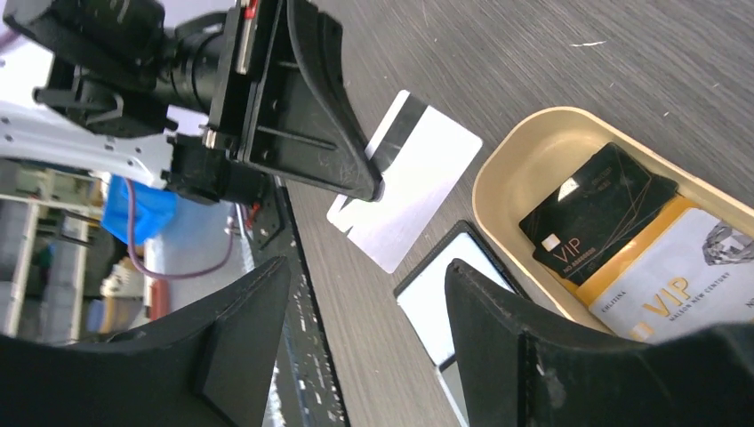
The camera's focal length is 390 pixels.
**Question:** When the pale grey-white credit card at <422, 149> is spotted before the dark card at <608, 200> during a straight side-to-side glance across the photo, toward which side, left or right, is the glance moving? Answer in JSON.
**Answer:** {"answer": "right"}

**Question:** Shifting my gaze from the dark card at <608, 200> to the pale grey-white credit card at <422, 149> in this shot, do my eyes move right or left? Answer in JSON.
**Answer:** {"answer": "left"}

